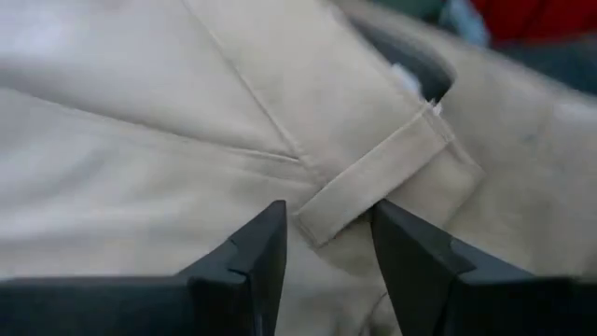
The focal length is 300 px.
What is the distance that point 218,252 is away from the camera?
0.221 feet

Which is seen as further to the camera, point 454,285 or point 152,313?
point 454,285

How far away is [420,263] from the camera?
71 mm

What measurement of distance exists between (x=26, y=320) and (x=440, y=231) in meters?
0.081

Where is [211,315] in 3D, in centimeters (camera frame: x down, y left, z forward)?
(1.9, 1.1, 3.8)

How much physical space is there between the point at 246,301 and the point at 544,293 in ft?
0.149

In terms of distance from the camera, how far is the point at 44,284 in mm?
34

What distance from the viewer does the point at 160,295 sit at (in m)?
0.034

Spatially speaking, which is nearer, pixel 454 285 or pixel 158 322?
pixel 158 322

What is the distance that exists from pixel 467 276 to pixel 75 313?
63mm

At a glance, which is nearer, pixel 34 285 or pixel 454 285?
pixel 34 285

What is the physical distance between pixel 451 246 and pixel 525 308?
2.7 centimetres

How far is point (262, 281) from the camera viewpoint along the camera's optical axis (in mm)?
67

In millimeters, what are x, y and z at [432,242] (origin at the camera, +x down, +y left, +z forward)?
(17, -32, 72)

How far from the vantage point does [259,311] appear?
65mm

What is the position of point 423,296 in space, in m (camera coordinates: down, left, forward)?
(0.030, -0.030, 0.071)

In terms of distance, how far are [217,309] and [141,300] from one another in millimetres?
10

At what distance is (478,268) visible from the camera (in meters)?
0.060

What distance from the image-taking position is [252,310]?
0.059 m

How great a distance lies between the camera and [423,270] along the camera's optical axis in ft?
0.230
